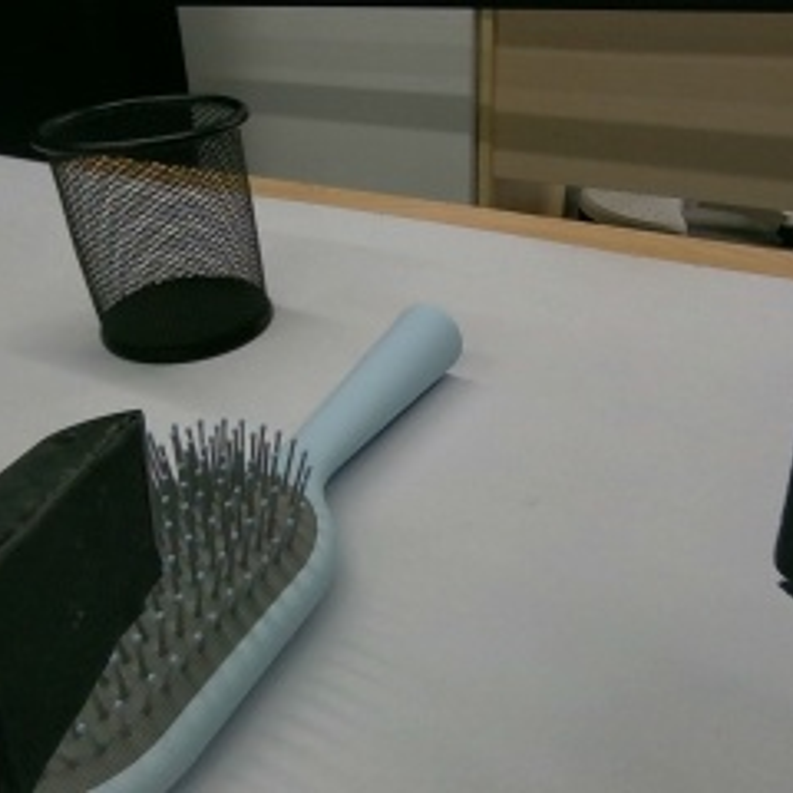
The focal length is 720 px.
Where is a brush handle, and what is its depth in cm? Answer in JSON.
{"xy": [414, 355], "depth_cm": 28.0}
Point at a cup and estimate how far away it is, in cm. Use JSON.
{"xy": [147, 156], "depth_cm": 27.6}
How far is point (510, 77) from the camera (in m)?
1.425
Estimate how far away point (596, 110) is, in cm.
138.0
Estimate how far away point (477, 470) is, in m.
0.253
